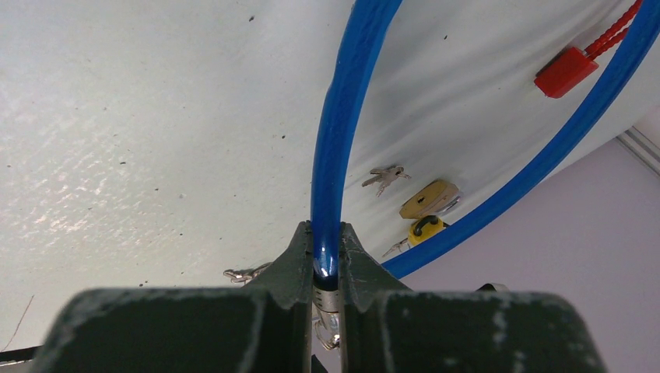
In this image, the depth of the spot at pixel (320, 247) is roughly 4.4 inches.
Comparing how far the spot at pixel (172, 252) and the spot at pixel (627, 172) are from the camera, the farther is the spot at pixel (627, 172).
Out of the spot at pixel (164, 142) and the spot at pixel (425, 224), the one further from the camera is the spot at pixel (425, 224).
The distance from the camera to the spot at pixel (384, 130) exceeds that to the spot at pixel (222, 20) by 4.0 inches.
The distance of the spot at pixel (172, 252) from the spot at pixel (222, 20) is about 6.0 inches.
